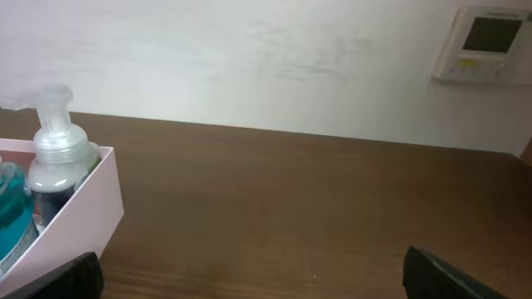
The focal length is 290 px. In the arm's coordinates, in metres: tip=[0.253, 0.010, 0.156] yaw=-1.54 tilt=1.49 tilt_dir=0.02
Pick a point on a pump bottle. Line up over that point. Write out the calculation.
Pump bottle: pixel (55, 154)
Going straight down, the gripper lands: below the picture
Gap right in the picture: about -0.155 m
Gap up in the picture: about 0.151 m
Picture right, in the arm's axes = (cos(yaw), sin(yaw)) = (cos(-1.54), sin(-1.54)) = (0.031, -1.000)
Picture up, in the arm's axes = (-sin(yaw), cos(yaw)) = (1.000, 0.031)
Move = gap right * picture right + gap up * picture up = -0.155 * (0.031, -1.000) + 0.151 * (1.000, 0.031) = (0.146, 0.160) m
Goal = tip + move = (0.253, 0.010) + (0.146, 0.160) = (0.399, 0.170) m
Distance to move = sqrt(0.146^2 + 0.160^2) = 0.217 m
Lined up already (within 0.02 m)? 0.217 >= 0.02, so no
